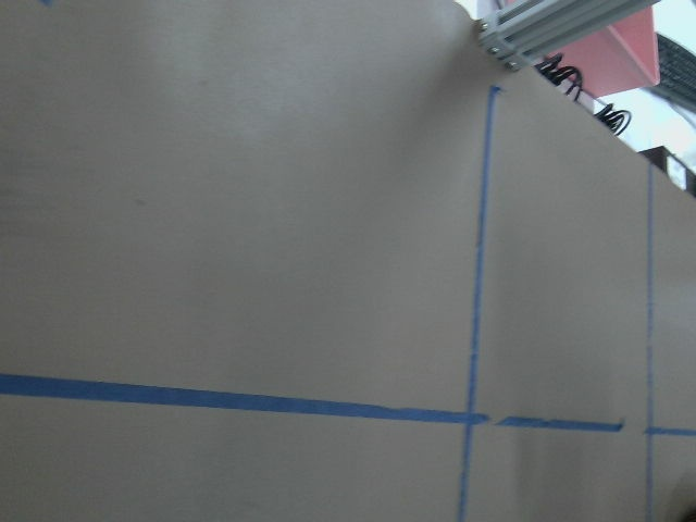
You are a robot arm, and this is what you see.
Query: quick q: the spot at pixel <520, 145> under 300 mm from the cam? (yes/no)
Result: no
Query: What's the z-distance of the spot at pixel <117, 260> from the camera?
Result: 289 mm
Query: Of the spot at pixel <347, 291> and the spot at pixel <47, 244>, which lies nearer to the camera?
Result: the spot at pixel <47, 244>
